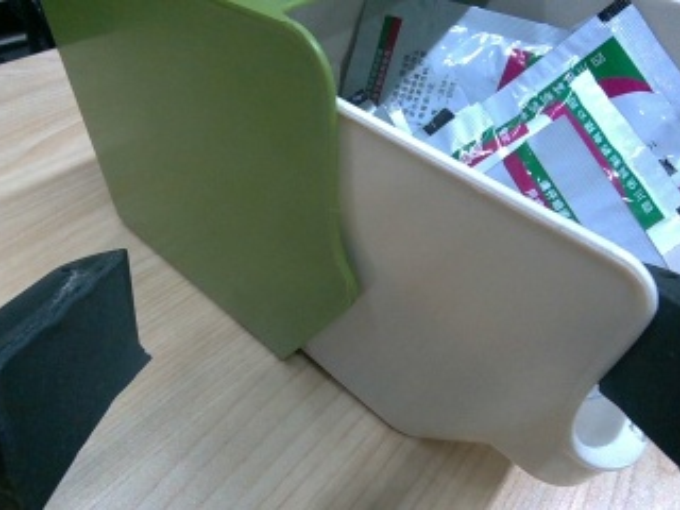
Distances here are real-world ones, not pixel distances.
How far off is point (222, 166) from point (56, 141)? around 20.6 centimeters
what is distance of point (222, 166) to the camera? around 13.1 centimeters
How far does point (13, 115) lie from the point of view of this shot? around 29.0 centimeters
